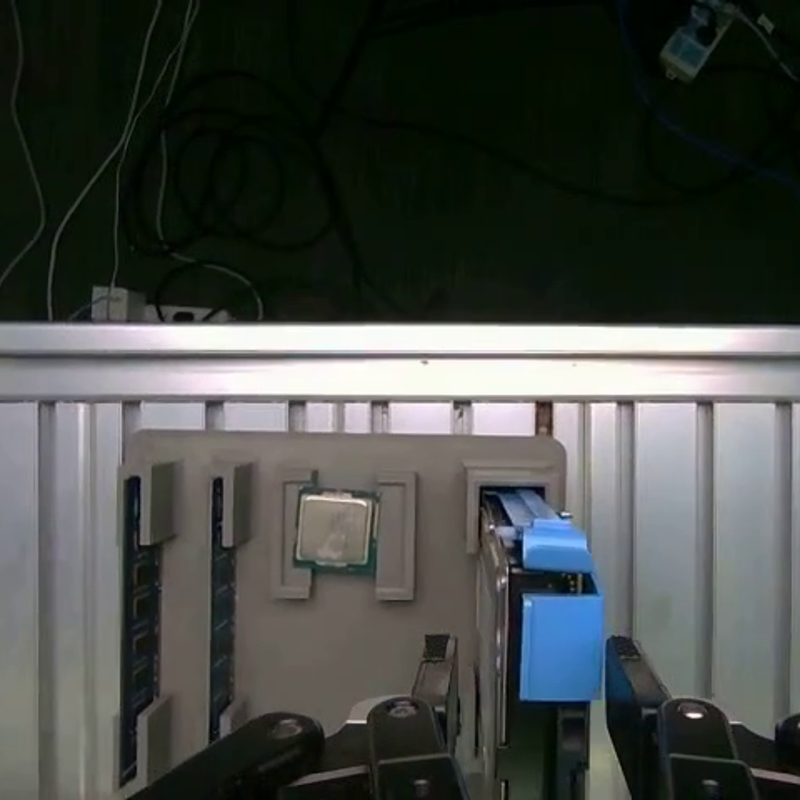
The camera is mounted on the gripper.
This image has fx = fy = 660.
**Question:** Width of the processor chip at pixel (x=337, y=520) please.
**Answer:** About 3.5 cm.

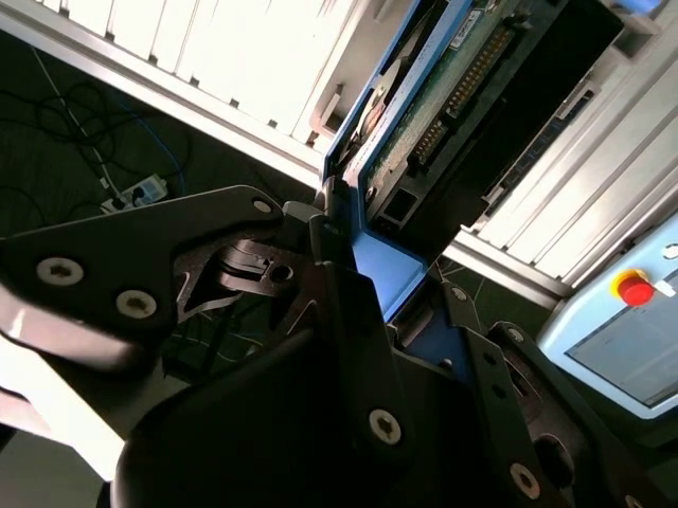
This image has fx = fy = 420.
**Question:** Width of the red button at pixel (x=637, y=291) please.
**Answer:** About 3.0 cm.

